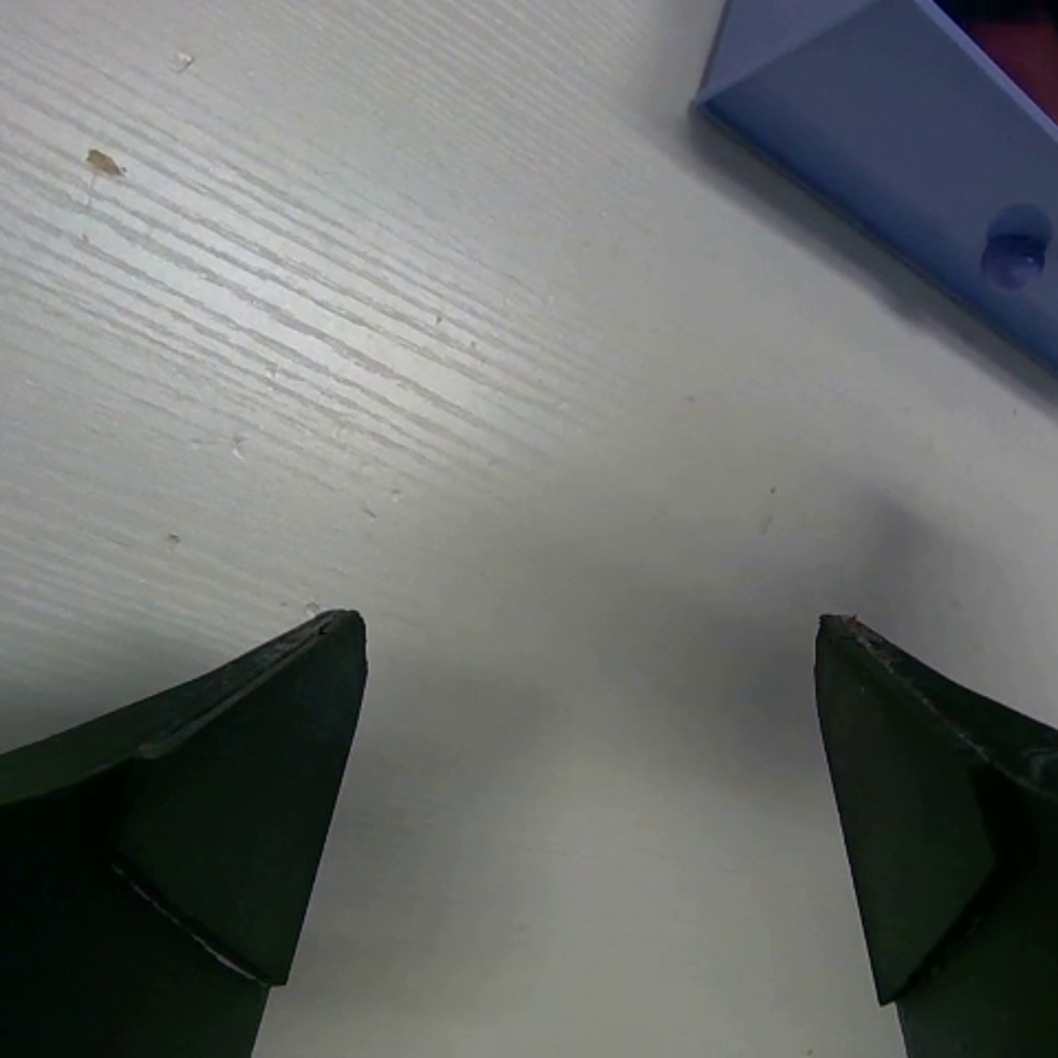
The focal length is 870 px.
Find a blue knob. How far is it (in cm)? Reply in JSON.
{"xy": [1012, 263], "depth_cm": 27.6}
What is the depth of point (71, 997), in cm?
7.2
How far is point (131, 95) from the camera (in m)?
0.179
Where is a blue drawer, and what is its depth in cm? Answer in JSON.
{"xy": [869, 98], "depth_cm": 22.9}
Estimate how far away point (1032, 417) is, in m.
0.354
